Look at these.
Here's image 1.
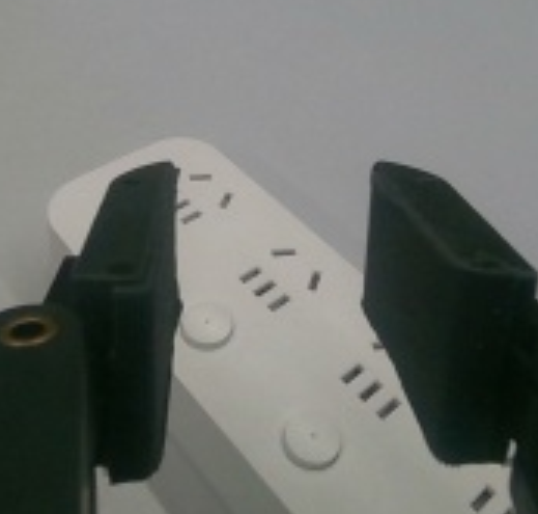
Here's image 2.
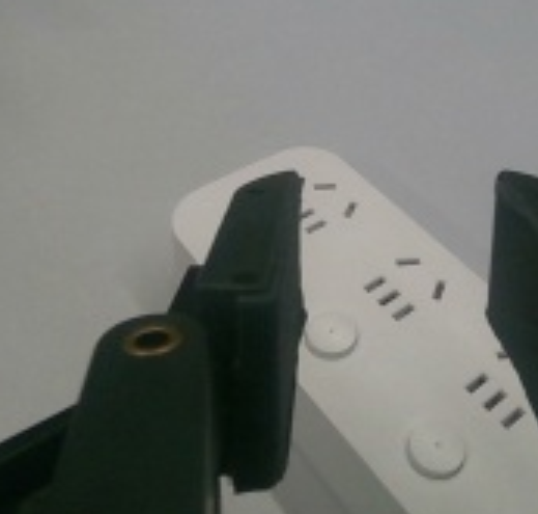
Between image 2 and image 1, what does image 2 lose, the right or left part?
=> Right.
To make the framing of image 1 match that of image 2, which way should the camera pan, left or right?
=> Left.
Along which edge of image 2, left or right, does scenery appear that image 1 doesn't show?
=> Left.
